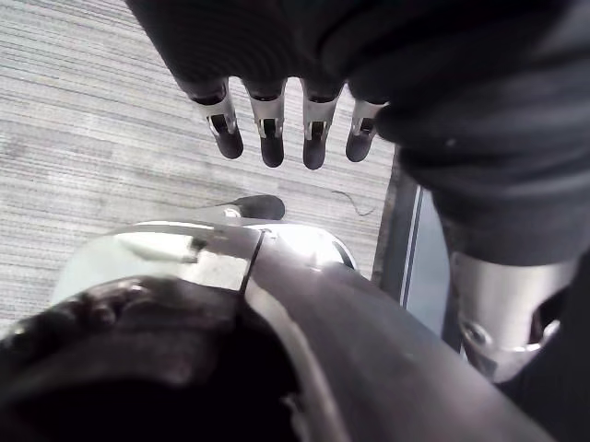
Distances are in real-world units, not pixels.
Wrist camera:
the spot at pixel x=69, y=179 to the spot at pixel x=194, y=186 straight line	20.8cm
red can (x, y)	not visible
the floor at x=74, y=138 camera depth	49.2cm
